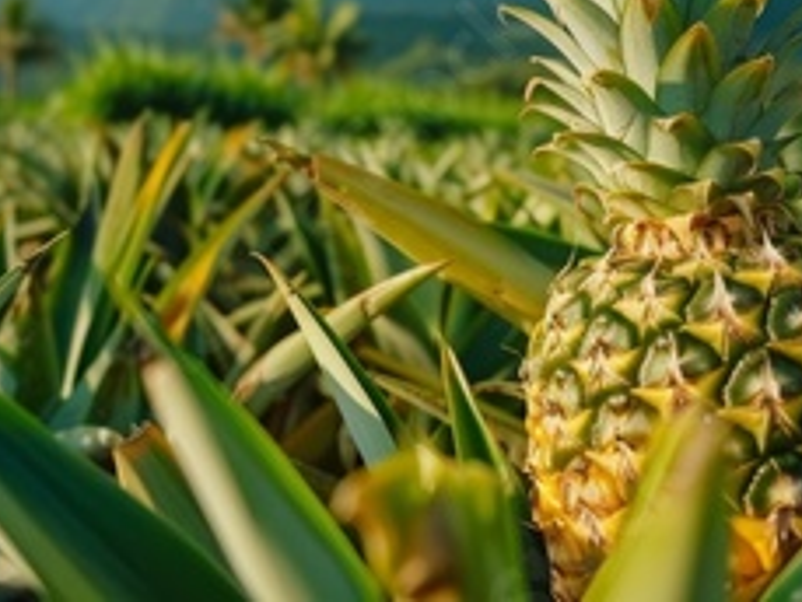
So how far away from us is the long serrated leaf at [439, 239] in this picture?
The depth is 63.8 cm.
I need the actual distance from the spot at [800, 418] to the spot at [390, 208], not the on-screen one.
16.6 cm
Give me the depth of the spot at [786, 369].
The spot at [786, 369] sits about 55.7 cm away.
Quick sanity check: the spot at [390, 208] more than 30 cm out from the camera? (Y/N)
Y
